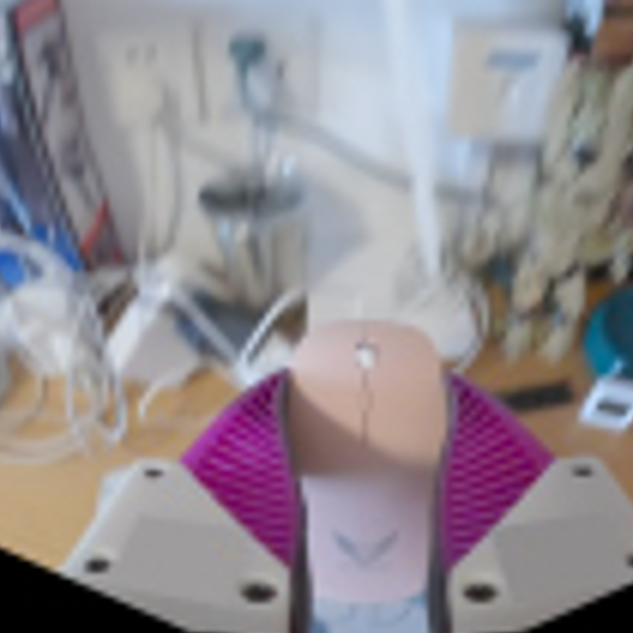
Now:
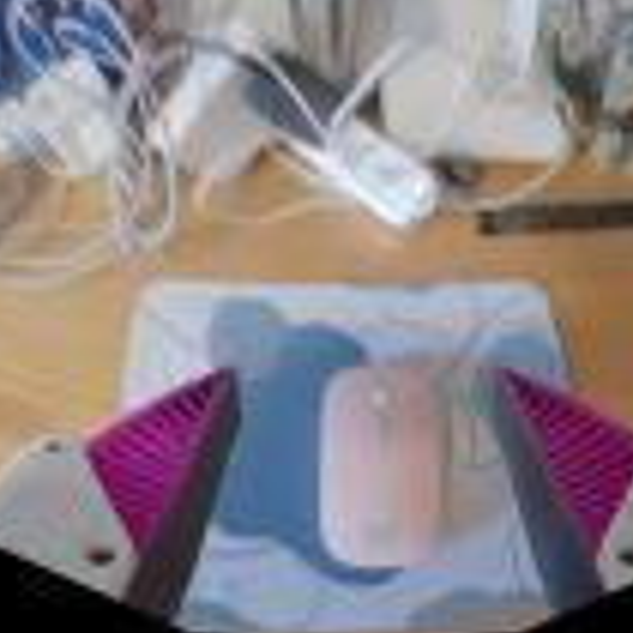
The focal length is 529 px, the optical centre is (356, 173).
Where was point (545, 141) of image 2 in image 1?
[455, 340]
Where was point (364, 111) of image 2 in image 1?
[287, 328]
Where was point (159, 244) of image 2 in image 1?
[117, 440]
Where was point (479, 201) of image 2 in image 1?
hidden
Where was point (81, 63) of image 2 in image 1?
[49, 280]
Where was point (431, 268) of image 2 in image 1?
hidden
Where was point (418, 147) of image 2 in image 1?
hidden
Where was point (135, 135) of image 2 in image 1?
[94, 349]
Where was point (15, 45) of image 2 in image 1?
out of view
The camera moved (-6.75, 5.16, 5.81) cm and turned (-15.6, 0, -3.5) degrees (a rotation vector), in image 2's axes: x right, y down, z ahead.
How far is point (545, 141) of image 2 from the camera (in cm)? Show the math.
Same point in image 1: (455, 340)
Lens distortion: too large to triangulate
Depth by eye ≈ 39.1 cm
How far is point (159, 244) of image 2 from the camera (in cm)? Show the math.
Same point in image 1: (117, 440)
Lens distortion: too large to triangulate
Depth by eye ≈ 33.9 cm
